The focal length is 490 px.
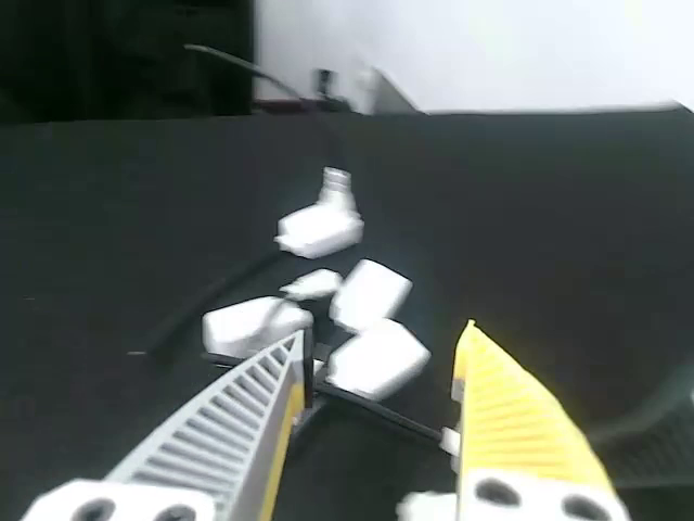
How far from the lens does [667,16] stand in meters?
0.632

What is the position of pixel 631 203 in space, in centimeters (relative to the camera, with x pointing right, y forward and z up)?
(27.8, 46.6, 4.9)

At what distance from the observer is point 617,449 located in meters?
0.283

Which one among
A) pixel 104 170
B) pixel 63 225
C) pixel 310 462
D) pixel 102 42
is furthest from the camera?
pixel 102 42

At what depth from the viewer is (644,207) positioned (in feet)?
1.523

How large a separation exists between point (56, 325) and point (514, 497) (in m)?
0.283

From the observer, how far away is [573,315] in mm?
353

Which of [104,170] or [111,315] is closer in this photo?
[111,315]

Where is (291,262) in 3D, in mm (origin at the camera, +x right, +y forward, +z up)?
(-31, 348, -5)

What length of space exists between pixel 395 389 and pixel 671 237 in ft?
1.037

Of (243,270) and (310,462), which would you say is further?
(243,270)

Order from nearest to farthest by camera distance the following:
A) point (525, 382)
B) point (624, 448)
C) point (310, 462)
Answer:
point (525, 382)
point (310, 462)
point (624, 448)

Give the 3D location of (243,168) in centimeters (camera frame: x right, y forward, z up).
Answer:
(-7.7, 41.4, 7.3)

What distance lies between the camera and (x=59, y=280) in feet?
1.010

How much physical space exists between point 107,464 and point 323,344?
0.422 feet

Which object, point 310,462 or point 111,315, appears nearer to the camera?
point 310,462

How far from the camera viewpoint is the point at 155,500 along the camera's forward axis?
0.071 meters

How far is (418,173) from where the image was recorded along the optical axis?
44.9 cm

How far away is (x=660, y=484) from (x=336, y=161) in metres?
0.325

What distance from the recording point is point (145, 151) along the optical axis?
0.411m

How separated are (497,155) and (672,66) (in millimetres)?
356

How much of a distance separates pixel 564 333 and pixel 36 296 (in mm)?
340

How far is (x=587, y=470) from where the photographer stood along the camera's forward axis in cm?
7.9
